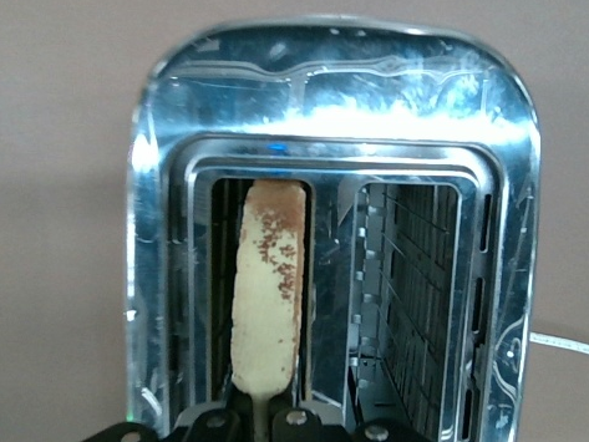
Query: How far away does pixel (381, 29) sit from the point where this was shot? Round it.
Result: 16 cm
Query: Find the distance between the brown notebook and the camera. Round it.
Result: brown notebook not visible
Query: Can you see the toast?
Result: yes
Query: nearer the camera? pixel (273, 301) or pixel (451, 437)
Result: pixel (273, 301)
